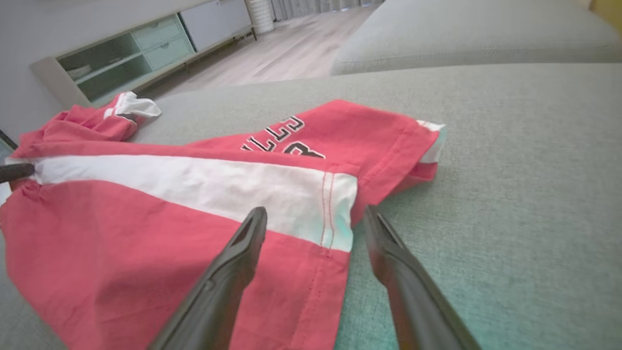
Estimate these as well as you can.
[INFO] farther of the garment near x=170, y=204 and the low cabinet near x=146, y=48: The low cabinet
